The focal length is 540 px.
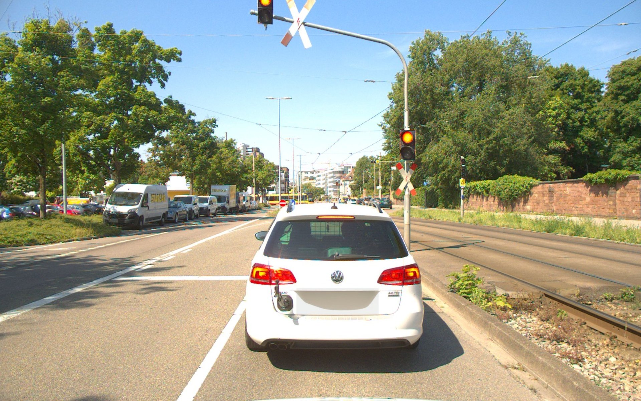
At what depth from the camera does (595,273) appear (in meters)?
9.53

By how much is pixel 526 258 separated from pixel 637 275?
2.97 meters

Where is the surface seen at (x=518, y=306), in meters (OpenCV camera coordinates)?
(2.71, 1.46, 7.58)

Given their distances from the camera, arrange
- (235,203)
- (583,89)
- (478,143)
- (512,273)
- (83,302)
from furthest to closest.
1. (583,89)
2. (235,203)
3. (478,143)
4. (512,273)
5. (83,302)

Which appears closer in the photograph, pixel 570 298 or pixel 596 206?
pixel 570 298

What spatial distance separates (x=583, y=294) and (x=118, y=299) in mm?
7067

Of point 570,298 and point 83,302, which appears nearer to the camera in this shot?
point 570,298

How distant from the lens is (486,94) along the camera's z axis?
178 ft

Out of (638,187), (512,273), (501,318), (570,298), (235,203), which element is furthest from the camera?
(235,203)

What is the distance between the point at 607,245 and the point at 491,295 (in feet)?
28.2

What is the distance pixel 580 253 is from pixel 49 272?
1198 cm

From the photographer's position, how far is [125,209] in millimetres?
29779

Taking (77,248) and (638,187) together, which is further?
(638,187)

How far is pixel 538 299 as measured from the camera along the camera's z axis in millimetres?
7651

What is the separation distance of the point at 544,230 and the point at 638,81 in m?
70.3

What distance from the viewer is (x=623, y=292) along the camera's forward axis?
808 centimetres

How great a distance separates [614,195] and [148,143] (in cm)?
3133

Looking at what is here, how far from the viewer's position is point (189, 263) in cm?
1261

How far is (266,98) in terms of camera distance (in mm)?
48948

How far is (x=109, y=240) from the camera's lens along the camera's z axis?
2216 centimetres

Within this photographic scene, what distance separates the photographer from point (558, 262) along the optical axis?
36.2ft

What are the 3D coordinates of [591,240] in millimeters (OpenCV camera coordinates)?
(7890, 1221, 16012)

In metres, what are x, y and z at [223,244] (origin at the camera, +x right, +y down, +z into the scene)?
(-3.41, 1.50, 18.02)
